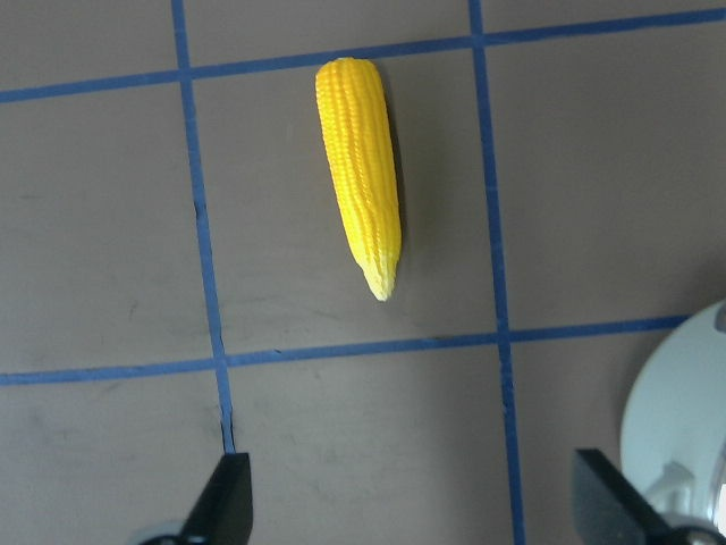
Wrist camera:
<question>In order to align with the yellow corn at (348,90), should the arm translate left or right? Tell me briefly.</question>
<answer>Hmm, left.</answer>
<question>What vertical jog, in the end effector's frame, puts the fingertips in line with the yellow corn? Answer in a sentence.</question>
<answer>Moving 167 millimetres up aligns it.</answer>
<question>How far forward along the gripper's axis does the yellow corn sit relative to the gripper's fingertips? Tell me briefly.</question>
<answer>About 238 millimetres, forward only.</answer>
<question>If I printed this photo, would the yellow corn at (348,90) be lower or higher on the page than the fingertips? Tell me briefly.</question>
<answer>The yellow corn at (348,90) is higher in the photo.</answer>
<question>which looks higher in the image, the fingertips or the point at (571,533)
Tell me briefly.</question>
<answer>In the image, the fingertips appear higher than the point at (571,533).</answer>
